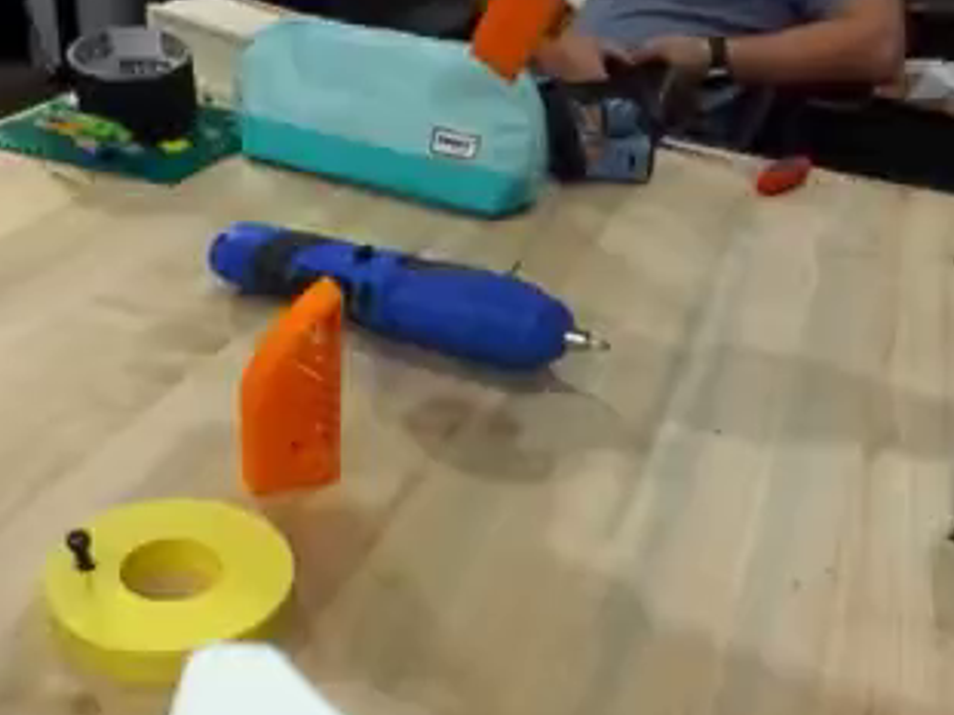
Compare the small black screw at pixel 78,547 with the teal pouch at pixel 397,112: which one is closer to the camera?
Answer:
That would be the small black screw.
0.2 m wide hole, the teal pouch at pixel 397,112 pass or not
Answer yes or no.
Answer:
Yes
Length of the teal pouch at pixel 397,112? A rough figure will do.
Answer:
23 cm end to end.
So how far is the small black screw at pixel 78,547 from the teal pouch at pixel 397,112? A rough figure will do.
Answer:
Roughly 47 cm in a straight line.
